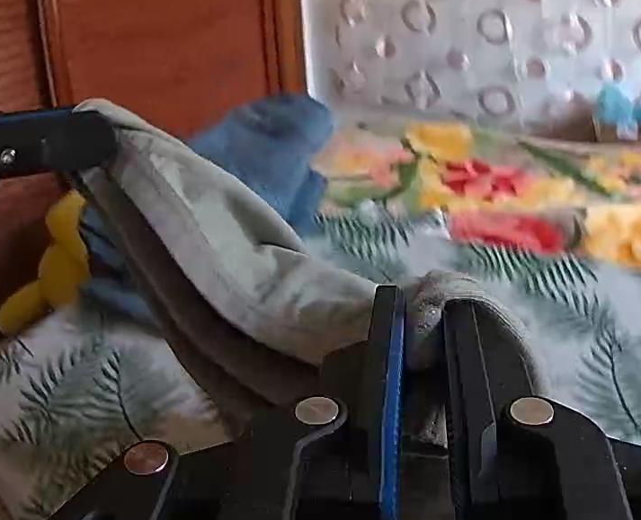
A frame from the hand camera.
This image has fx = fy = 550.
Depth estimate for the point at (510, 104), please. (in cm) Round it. It's 212 centimeters away.
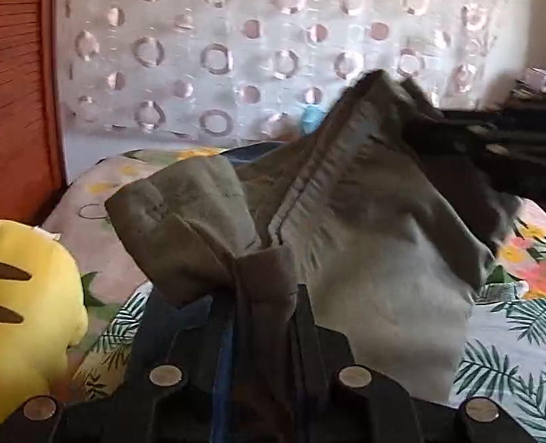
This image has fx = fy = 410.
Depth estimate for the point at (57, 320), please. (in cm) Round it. It's 45 centimeters away.
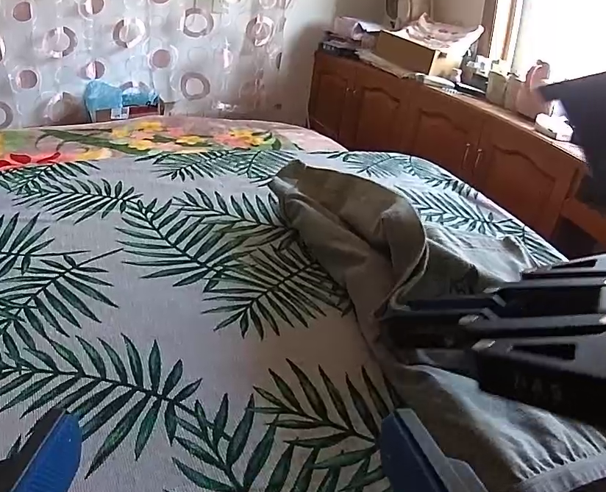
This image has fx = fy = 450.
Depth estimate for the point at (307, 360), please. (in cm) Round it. It's 22 centimeters away.
